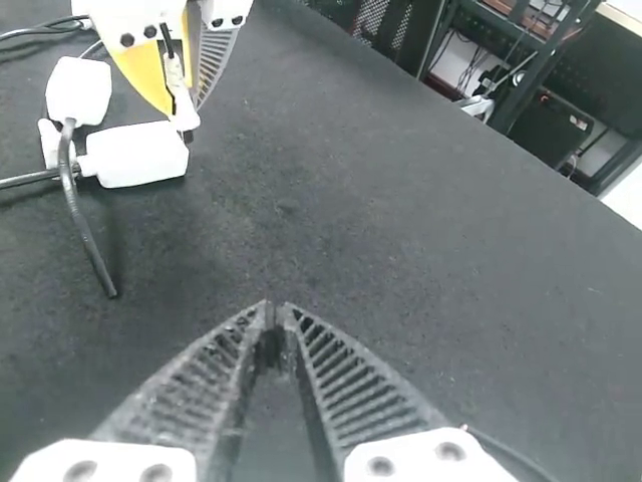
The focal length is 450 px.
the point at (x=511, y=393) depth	24.1 centimetres.
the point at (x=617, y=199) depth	169.7 centimetres.
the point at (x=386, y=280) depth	26.6 centimetres.
